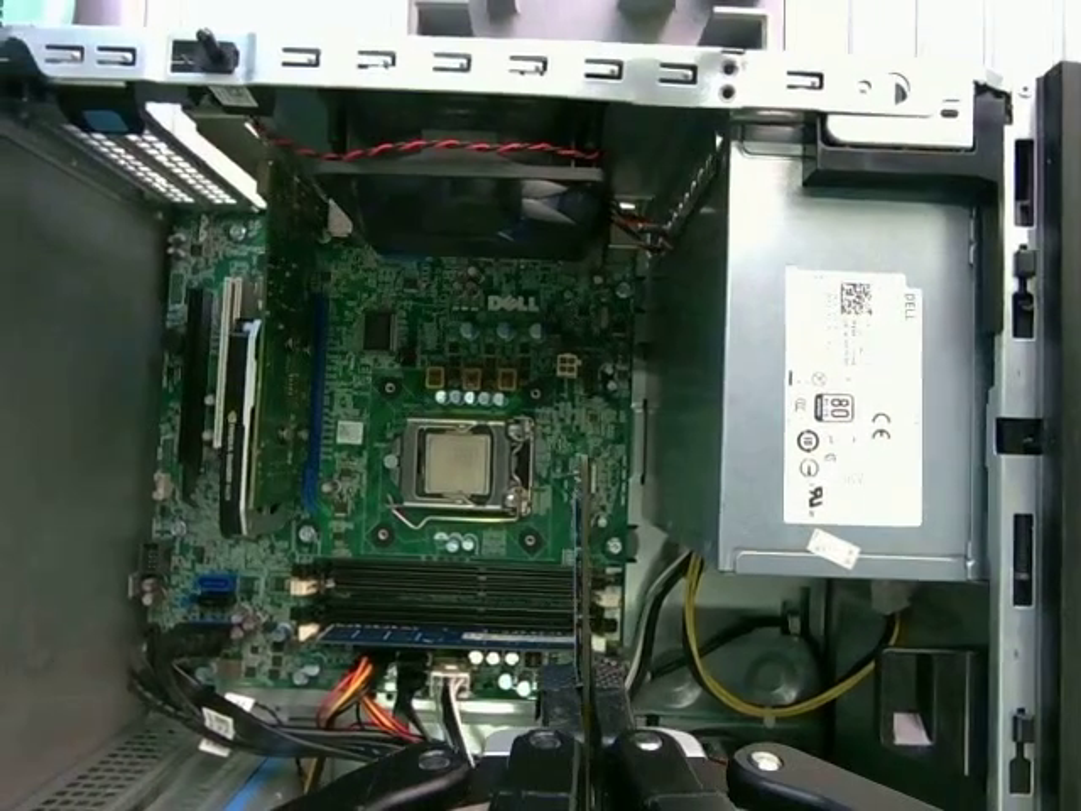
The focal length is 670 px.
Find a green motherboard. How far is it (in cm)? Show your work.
Position in the image: (429, 397)
Opposite edges: (161, 431), (631, 440)
Size in the image = √((631 − 161)² + (440 − 431)²) = 470 px
Physical size ≈ 24.2 cm
Distance = focal length × physical size / size in the image = 670 × 24.2 / 470 = 34.5 cm
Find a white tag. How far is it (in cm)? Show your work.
Position in the image: (853, 325)
Opposite edges: (852, 272), (852, 524)
Size in the image = 524 − 272 = 252 px
Physical size ≈ 7.7 cm
Distance = focal length × physical size / size in the image = 670 × 7.7 / 252 = 20.5 cm
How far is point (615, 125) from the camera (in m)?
0.215
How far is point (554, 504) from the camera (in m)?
0.343
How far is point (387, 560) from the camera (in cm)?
33.6
